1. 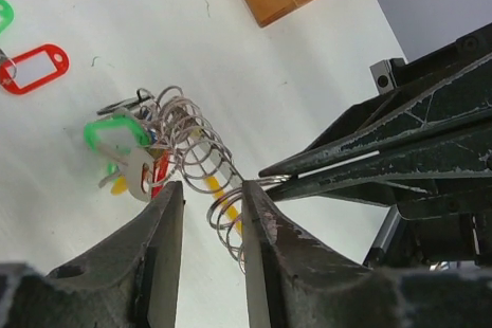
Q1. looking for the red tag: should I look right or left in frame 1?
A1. left

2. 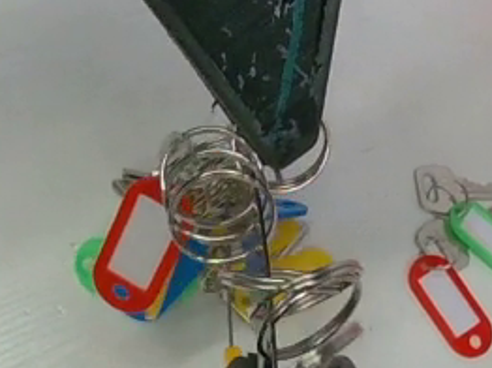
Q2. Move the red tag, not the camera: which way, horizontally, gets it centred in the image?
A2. left

